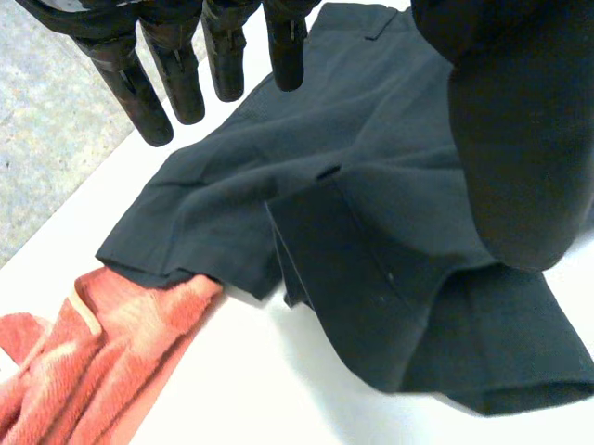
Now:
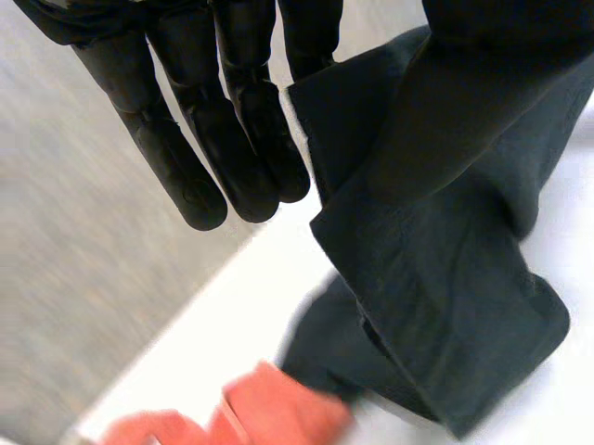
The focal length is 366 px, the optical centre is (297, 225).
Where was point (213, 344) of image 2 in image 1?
[87, 248]
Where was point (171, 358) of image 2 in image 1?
[39, 269]
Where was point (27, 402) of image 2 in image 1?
out of view
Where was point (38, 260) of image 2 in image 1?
out of view
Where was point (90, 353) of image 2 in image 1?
out of view
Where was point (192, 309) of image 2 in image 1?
[67, 214]
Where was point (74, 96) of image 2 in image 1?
out of view
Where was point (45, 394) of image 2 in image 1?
out of view
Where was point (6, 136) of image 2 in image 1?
out of view
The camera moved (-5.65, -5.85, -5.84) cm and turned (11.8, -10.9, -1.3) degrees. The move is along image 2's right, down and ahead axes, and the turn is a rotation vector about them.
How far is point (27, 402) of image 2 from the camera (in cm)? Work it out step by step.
Match in image 1: out of view, so can't triangulate
Depth by eye ≈ 62.9 cm
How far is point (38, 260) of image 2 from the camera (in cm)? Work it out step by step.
Match in image 1: out of view, so can't triangulate
Depth by eye ≈ 61.1 cm
